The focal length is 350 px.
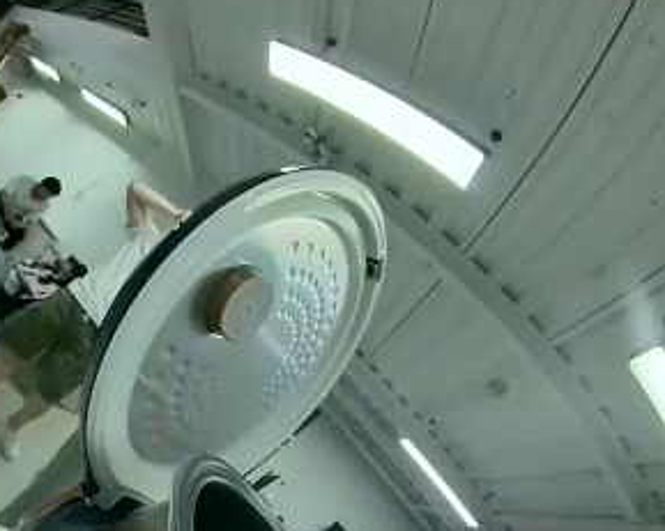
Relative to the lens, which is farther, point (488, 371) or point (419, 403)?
point (419, 403)

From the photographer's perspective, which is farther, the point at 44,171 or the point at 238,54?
the point at 44,171

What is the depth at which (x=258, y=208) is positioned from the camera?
6.22 inches

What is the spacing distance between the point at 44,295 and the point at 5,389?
33.09 inches

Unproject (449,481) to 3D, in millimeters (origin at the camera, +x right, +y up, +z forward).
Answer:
(1419, -2169, 3435)

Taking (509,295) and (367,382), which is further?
(367,382)

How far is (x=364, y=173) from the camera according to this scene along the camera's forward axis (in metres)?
2.53

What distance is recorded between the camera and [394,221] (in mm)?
2353

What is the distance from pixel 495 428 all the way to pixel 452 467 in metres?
1.03

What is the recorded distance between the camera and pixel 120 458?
0.14 meters

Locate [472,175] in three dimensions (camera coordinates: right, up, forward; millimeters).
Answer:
(585, 379, 1561)

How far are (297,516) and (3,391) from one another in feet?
12.84

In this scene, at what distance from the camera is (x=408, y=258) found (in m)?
2.71

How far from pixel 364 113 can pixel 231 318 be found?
1.73 metres

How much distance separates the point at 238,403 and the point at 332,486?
4.81 meters

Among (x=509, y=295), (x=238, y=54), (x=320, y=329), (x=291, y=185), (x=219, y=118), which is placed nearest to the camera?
(x=291, y=185)

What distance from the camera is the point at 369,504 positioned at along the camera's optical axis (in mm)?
4173

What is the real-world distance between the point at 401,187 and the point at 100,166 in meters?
3.30

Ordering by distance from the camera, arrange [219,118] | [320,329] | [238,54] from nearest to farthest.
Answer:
[320,329], [238,54], [219,118]

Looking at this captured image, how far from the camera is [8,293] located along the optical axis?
1867 millimetres

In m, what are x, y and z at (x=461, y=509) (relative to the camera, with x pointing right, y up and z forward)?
(1.531, -2.343, 3.192)

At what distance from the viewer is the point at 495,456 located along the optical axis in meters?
3.00

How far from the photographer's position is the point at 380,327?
3.40 m
